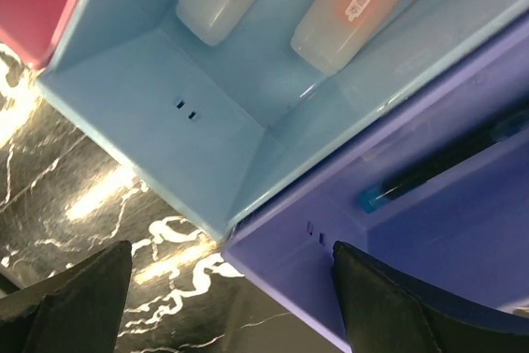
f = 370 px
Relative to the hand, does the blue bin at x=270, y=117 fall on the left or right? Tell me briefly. Right, as far as I can tell.
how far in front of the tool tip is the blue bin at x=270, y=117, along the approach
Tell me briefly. 59 millimeters from the fingertips.
